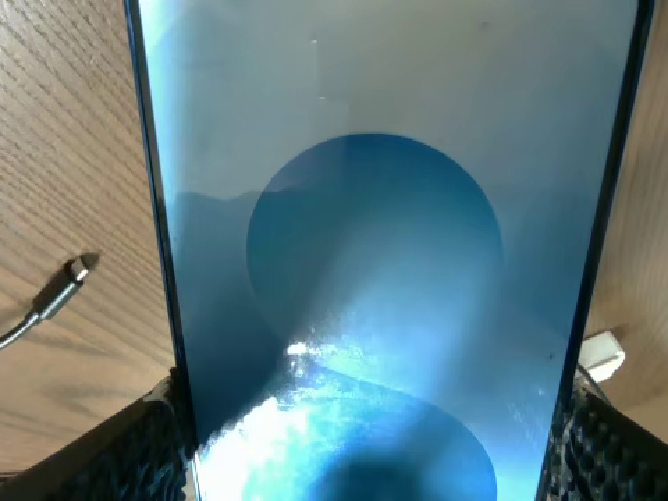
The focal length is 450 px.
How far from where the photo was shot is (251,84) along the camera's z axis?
0.236 feet

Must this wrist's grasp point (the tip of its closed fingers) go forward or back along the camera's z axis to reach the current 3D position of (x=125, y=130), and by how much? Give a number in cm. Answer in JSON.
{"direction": "forward", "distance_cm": 6.6}

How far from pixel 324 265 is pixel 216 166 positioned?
0.080 ft

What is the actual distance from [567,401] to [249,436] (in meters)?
0.065

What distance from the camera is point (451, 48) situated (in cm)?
6.6

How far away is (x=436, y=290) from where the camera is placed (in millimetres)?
78

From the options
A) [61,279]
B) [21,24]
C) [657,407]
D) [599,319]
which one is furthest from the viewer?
[657,407]

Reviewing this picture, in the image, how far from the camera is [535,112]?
6.7 cm

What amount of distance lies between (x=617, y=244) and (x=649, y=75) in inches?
5.68

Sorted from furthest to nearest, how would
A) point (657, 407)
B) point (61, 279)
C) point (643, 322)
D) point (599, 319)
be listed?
1. point (657, 407)
2. point (643, 322)
3. point (599, 319)
4. point (61, 279)

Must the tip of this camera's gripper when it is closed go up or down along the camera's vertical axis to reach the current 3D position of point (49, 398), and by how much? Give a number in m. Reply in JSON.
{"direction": "down", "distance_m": 0.052}

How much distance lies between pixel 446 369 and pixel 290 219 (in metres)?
0.040

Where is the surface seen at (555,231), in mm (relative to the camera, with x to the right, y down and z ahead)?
(37, -3, 73)

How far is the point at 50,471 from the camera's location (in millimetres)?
65

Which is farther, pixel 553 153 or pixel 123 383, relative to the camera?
pixel 123 383

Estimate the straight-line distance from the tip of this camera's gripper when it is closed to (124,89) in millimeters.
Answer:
126

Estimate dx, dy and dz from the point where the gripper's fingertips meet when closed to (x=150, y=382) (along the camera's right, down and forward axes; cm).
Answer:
(-12.0, 4.7, 19.4)

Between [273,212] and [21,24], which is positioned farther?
[21,24]

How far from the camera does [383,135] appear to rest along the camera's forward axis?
71 mm

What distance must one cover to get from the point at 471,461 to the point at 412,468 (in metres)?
0.012

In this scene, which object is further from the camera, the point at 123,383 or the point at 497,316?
the point at 123,383

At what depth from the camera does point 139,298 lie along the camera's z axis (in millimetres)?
228

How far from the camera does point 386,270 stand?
7.8cm

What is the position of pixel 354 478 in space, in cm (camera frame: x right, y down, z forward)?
(0.4, 4.8, 9.4)

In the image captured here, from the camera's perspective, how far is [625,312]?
404 millimetres

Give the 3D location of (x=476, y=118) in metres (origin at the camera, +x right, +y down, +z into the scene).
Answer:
(0.022, -0.021, 0.069)
